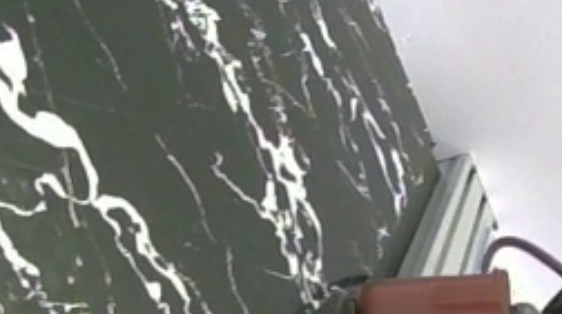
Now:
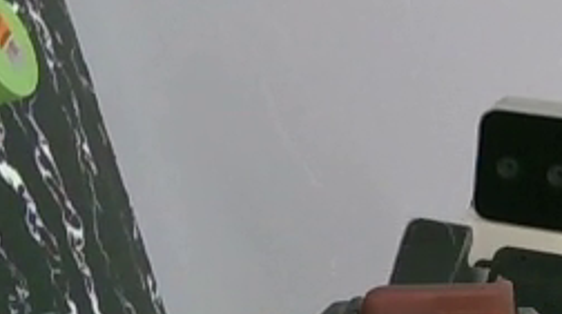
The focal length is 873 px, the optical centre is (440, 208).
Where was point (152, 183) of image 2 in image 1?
out of view
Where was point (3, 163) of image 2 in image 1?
out of view
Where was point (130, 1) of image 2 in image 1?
out of view
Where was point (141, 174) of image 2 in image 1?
out of view
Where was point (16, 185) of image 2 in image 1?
out of view
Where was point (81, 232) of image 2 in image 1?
out of view
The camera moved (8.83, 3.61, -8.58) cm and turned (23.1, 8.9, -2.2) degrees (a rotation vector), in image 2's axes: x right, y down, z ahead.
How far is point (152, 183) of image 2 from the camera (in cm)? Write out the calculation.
Match in image 1: out of view, so can't triangulate
Estimated depth ≈ 79.7 cm
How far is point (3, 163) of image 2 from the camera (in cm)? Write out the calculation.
Match in image 1: out of view, so can't triangulate
Estimated depth ≈ 55.8 cm
